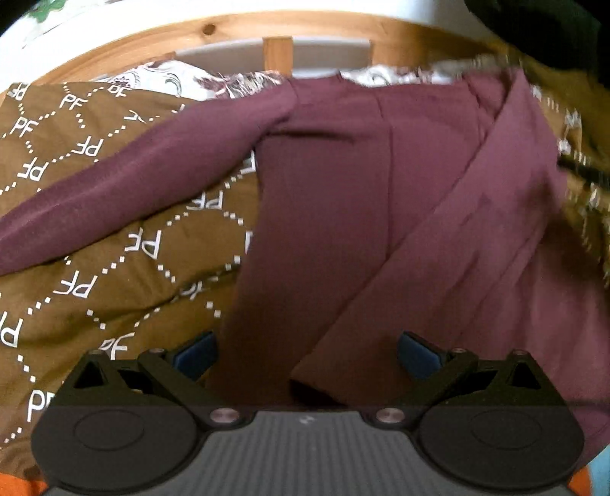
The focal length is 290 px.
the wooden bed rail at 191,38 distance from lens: 30.9 cm.
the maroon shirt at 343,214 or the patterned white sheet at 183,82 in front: The maroon shirt.
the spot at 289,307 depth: 17.4 cm.
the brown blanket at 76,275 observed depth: 16.3 cm.
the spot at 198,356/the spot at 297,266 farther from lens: The spot at 297,266.
